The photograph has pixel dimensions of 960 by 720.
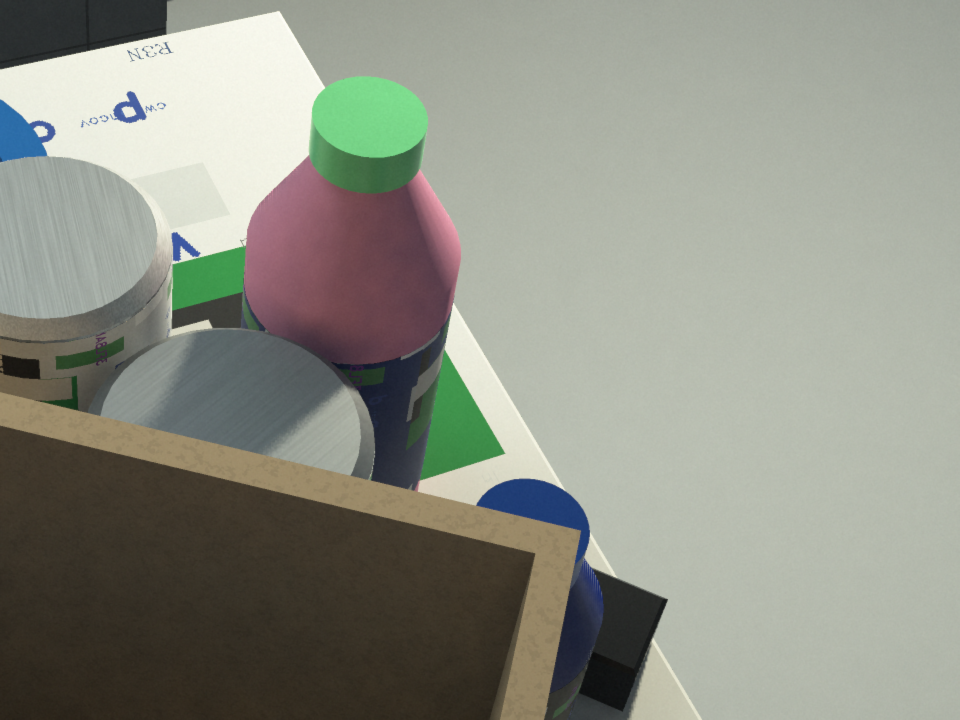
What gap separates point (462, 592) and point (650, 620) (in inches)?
6.45

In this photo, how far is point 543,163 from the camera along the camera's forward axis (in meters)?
1.747

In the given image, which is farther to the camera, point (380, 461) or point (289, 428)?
point (380, 461)

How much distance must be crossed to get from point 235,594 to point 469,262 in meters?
1.224

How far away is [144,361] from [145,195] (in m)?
0.051

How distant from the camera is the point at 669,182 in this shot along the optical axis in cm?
175.3

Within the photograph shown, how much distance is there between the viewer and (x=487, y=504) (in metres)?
0.491

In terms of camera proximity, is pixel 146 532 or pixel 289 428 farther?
pixel 289 428

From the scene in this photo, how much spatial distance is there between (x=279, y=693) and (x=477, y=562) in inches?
3.31

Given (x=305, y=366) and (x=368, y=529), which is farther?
(x=305, y=366)

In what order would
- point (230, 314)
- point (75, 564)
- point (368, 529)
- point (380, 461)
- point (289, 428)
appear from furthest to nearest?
point (230, 314)
point (380, 461)
point (289, 428)
point (75, 564)
point (368, 529)

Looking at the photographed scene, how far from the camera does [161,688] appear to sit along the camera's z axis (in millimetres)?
482

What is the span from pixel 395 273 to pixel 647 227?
1.214 meters

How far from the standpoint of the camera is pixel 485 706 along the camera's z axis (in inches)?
18.05

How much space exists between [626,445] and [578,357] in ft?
0.311

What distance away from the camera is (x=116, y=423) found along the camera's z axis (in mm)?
415

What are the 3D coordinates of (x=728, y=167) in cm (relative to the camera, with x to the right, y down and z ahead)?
(22.7, -17.6, 177.6)

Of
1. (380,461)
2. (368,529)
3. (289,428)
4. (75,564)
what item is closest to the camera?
(368,529)

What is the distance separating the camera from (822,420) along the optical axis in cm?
159.9

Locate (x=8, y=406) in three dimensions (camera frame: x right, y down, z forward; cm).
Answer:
(-10.1, 1.0, 41.4)

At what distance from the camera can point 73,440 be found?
1.348 ft

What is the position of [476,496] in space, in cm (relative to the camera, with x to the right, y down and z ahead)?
(-0.1, 4.4, 62.6)

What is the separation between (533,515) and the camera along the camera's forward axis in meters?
0.490
